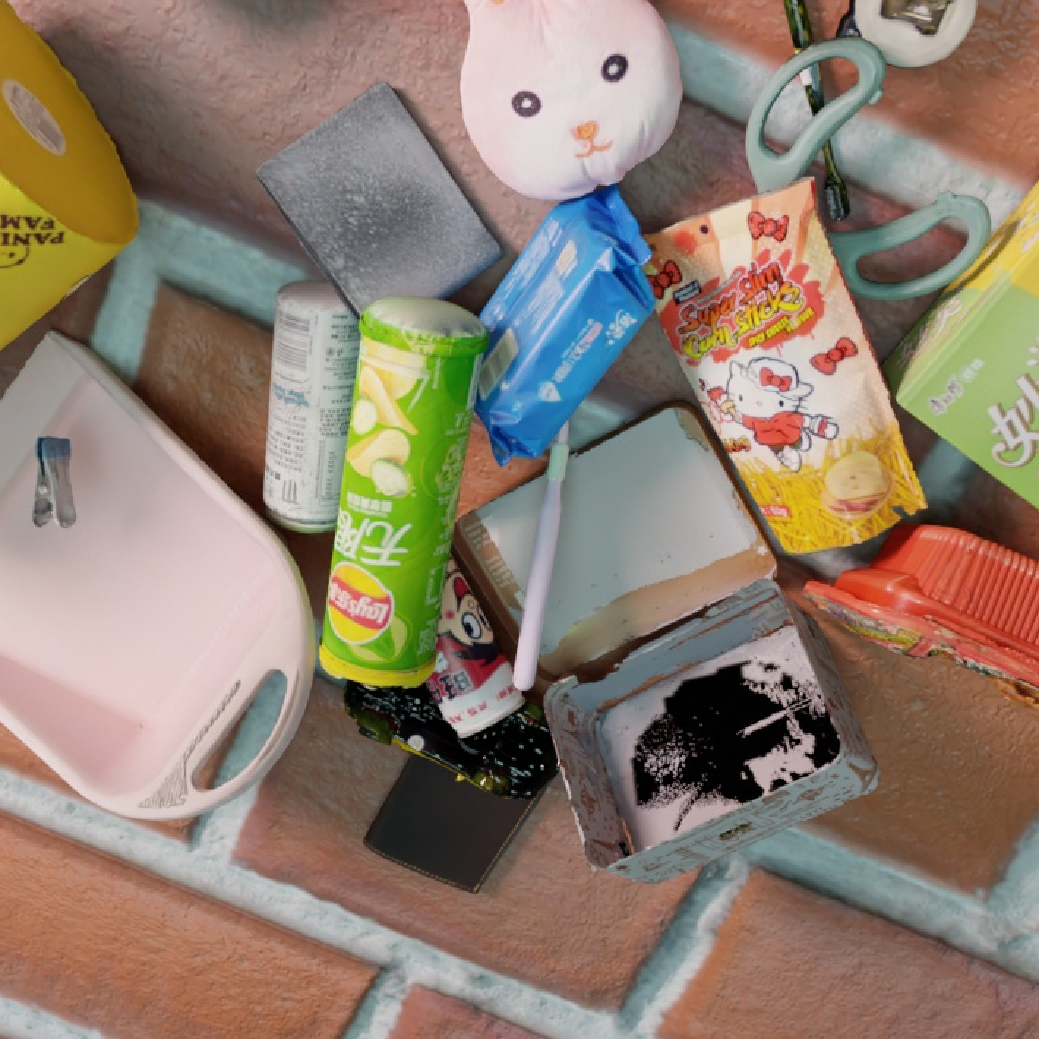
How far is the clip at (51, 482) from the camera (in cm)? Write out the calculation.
Opposite edges: (58, 436), (58, 526)
True span: about 5.5 cm
Apparent span = 526 - 436 = 90 px
Focal length: about 1340 px
Distance from the camera = focal length * true span / apparent span = 1340 * 5.5 / 90 = 81.9 cm
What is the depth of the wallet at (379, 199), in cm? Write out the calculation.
Opposite edges: (324, 120), (445, 297)
True span: about 12.2 cm
Apparent span = sqrt((445 - 324)^2 + (297 - 120)^2) = 214 px
Distance from the camera = focal length * true span / apparent span = 1340 * 12.2 / 214 = 76.4 cm
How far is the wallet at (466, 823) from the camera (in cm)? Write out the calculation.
Opposite edges: (391, 787), (512, 840)
True span: about 9.4 cm
Apparent span = sqrt((512 - 391)^2 + (840 - 787)^2) = 132 px
Distance from the camera = focal length * true span / apparent span = 1340 * 9.4 / 132 = 95.4 cm
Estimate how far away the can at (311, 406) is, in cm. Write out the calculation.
Opposite edges: (319, 280), (303, 532)
True span: about 15.4 cm
Apparent span = sqrt((319 - 303)^2 + (532 - 280)^2) = 253 px
Distance from the camera = focal length * true span / apparent span = 1340 * 15.4 / 253 = 81.6 cm
